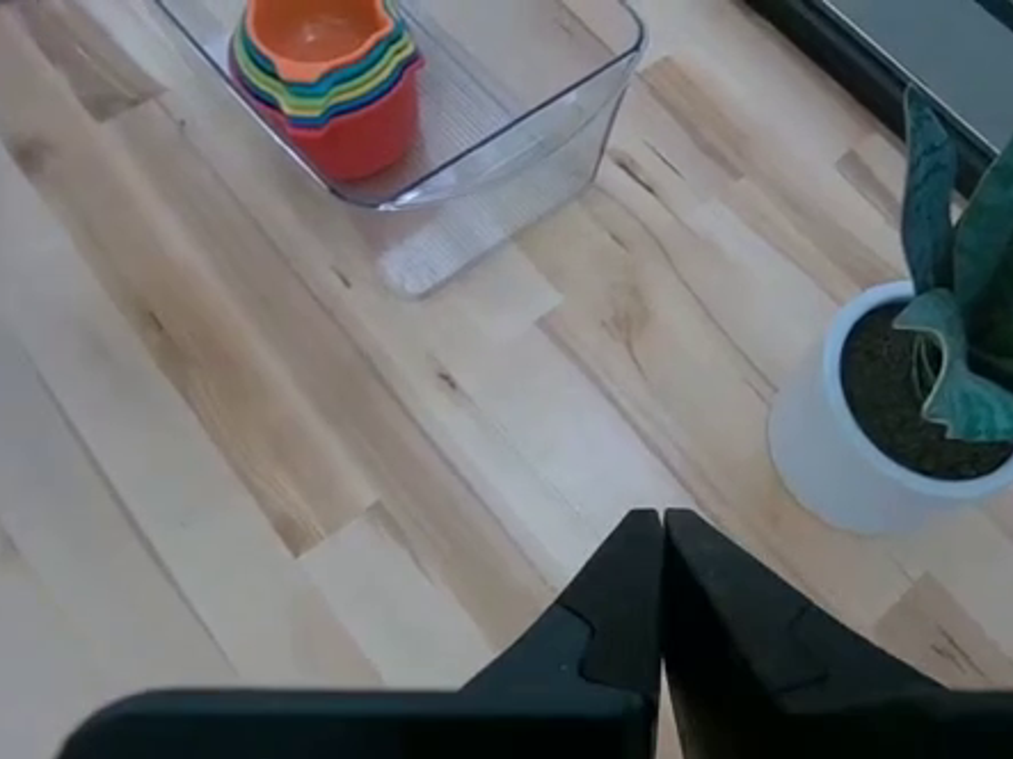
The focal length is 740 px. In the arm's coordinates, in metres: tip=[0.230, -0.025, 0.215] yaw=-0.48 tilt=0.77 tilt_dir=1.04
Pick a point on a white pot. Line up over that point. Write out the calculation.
White pot: pixel (847, 481)
Spot straight below the gripper: (591, 672)
Offset right in the image ≈ 0.104 m
Offset up in the image ≈ 0.073 m
Image right, in the arm's axes = (cos(yaw), sin(yaw)) = (cos(-0.48), sin(-0.48)) = (0.887, -0.462)
Image up, in the arm's axes = (-sin(yaw), cos(yaw)) = (0.462, 0.887)
Move = offset right × image right + offset up × image up = 0.104 × (0.887, -0.462) + 0.073 × (0.462, 0.887) = (0.126, 0.017) m
Goal = tip + move = (0.230, -0.025) + (0.126, 0.017) = (0.356, -0.008) m
Length of the move = √(0.126² + 0.017²) = 0.127 m
Lined up before moving (within 0.02 m)? 0.127 ≥ 0.02, so no
